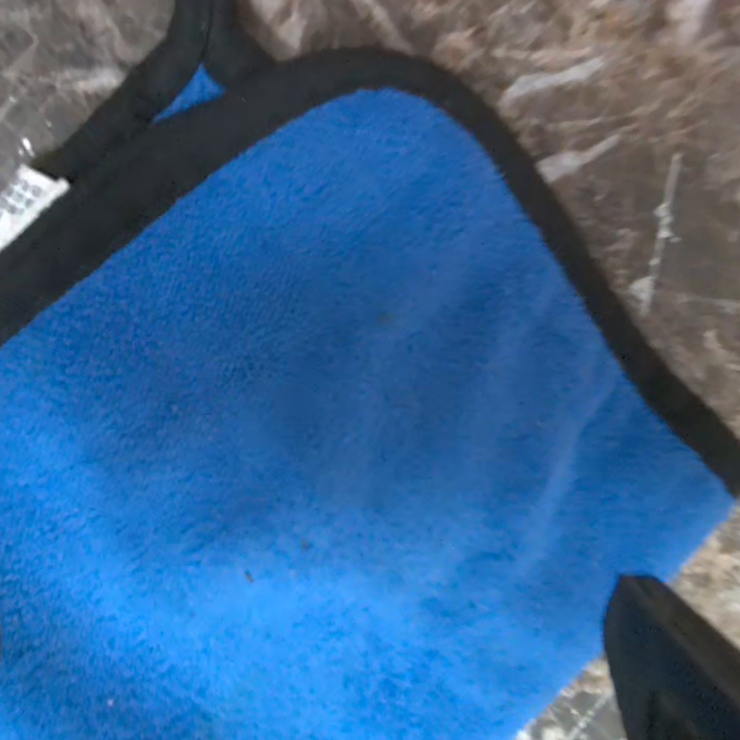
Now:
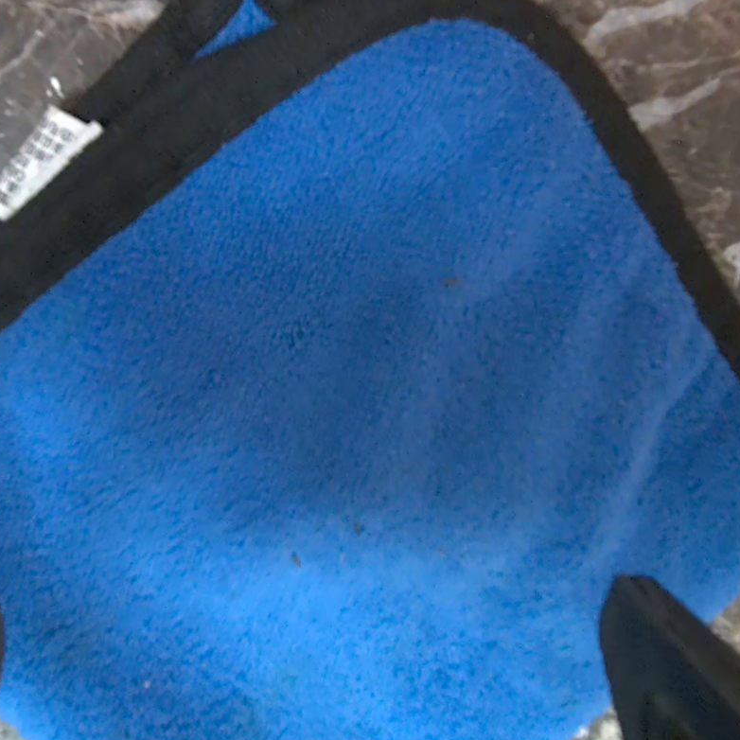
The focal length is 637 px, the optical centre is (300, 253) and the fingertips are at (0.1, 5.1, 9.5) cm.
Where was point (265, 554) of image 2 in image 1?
[221, 573]
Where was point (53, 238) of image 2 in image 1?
[23, 284]
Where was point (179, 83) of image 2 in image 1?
[138, 145]
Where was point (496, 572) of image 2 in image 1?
[433, 583]
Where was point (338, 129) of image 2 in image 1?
[279, 184]
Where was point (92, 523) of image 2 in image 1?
[58, 548]
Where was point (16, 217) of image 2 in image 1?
out of view
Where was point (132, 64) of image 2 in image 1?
[96, 128]
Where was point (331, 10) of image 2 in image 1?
[272, 82]
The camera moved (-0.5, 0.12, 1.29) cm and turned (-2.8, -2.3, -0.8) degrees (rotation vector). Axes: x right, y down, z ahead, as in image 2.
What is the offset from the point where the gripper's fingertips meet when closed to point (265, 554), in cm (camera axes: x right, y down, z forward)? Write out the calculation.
Match in image 1: (221, 573)
Lens distortion: small
Corrected for the turn = (221, 573) rotated by (2.8, 2.3, 0.8) degrees = (244, 533)
Disparity in x = 244 − 265 = -21 px
Pixels from centre = 244 − 300 = -56 px
Depth = (focal length × move right − pixels from centre × move ahead) ÷ disparity = (637 × (-0.5) − (-56) × 1.29) ÷ (-21) = (-318.5 − (-72.24)) ÷ (-21) = -246.26 ÷ (-21) = 11.7 cm
Right of the camera ≈ -0.6 cm
Down from the camera ≈ 5.2 cm
From the fingertips = (right, down, depth) − fingertips = (-0.6, 5.2, 11.7) − (0.1, 5.1, 9.5) = (-0.7, 0.1, 2.2) cm
Would closing now pinch that exact spot? no
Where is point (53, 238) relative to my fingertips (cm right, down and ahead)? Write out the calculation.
Match in image 1: (23, 284)
Lens distortion: small, but non-square pixels can throw off triangulation
Estimated depth ≈ 10.9 cm
Right of the camera = (x − centre x) × depth ÷ focal length = (53 − 300) × 10.9 ÷ 637 = -4.2 cm
Down from the camera = (y − centre y) × depth ÷ focal length = (238 − 253) × 10.9 ÷ 637 = -0.3 cm
From the fingertips = (right, down, depth) − fingertips = (-4.2, -0.3, 10.9) − (0.1, 5.1, 9.5) = (-4.3, -5.4, 1.4) cm
Would closing now pinch that exact spot? no
